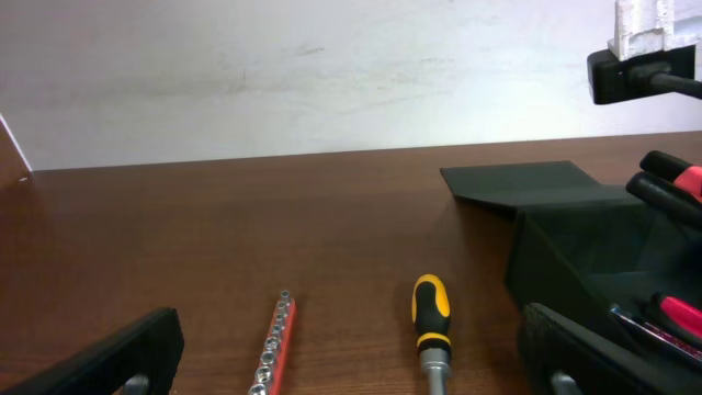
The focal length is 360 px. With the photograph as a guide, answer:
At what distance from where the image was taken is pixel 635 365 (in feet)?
0.200

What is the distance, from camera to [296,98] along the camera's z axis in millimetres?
572

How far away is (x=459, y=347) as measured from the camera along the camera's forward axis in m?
0.281

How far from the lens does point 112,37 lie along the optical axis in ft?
1.690

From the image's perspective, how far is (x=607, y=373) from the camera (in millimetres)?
63

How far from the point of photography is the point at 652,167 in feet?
0.862

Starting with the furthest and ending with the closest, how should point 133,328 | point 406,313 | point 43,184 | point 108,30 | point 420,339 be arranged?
point 43,184 > point 108,30 > point 406,313 > point 420,339 > point 133,328

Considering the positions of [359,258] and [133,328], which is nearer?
[133,328]

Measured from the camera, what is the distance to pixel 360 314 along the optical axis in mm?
313

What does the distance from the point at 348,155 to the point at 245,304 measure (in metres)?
0.341

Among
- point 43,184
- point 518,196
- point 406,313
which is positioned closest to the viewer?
point 406,313

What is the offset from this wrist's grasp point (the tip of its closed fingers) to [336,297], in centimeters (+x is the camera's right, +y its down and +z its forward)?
(-1.4, 5.9, 23.6)

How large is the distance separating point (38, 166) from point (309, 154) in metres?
0.463

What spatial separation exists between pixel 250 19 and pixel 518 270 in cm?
47.9

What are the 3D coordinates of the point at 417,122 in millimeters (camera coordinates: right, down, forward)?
(111, -129, 604)

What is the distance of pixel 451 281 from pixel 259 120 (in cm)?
40.4

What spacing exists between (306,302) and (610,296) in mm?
272

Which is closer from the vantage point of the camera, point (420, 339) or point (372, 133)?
point (420, 339)

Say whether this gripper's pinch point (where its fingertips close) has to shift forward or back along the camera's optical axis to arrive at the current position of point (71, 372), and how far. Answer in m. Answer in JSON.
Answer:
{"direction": "back", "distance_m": 0.034}

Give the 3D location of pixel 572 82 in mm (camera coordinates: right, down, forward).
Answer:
(363, -191, 582)

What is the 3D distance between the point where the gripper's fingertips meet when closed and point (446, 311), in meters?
0.208

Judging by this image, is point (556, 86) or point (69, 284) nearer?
point (69, 284)

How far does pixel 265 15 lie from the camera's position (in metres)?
0.511

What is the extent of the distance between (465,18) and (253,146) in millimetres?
390

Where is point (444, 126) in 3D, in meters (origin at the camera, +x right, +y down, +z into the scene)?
(0.159, -0.123, 0.610)

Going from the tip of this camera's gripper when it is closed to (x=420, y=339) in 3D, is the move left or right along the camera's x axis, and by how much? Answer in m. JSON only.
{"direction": "right", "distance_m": 0.052}

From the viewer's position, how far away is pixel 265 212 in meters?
0.466
